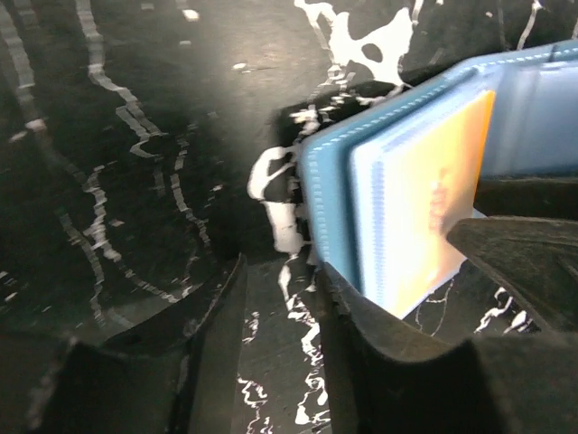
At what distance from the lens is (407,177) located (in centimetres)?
12.8

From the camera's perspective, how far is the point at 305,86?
0.392 feet

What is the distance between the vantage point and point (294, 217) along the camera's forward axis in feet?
0.49

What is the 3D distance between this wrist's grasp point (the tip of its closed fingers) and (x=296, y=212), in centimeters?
2.2

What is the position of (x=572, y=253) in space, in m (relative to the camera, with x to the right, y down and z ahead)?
(0.091, 0.012, 0.125)

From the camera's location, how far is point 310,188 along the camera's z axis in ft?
0.41

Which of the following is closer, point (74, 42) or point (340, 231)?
point (74, 42)

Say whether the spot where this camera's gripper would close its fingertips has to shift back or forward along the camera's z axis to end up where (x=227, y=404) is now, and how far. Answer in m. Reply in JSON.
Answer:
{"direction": "back", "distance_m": 0.034}

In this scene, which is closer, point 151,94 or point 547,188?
point 151,94

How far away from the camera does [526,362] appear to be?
0.03 metres

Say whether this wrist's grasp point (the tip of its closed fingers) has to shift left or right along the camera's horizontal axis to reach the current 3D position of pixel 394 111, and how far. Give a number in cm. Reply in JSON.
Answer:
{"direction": "right", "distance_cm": 3.7}

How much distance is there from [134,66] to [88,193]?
0.129 feet

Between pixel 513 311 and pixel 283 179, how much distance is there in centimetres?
23.3

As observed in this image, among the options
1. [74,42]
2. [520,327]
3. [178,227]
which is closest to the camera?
[74,42]

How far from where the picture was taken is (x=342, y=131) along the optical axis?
0.390ft

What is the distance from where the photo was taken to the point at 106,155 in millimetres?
108

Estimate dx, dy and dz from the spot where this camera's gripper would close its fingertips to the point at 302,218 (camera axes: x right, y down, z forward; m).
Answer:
(0.009, -0.019, 0.001)

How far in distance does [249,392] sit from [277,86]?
0.16 metres

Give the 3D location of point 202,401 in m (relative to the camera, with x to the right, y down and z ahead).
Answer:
(-0.018, 0.039, 0.081)

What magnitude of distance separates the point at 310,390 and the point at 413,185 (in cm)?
15.4

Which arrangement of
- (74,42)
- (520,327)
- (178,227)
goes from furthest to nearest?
(520,327)
(178,227)
(74,42)

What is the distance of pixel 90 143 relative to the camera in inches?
4.12

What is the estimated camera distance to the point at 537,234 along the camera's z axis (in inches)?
5.07

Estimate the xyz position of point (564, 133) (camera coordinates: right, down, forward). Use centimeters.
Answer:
(10.3, -3.1, 14.5)

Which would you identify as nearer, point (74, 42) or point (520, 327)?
point (74, 42)

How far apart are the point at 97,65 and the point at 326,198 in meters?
0.07
